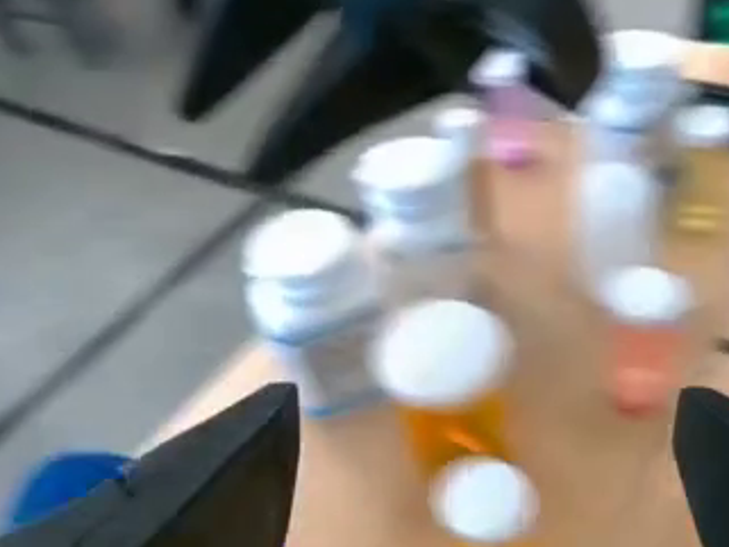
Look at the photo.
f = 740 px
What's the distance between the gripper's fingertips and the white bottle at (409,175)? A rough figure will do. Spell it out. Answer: Eight inches
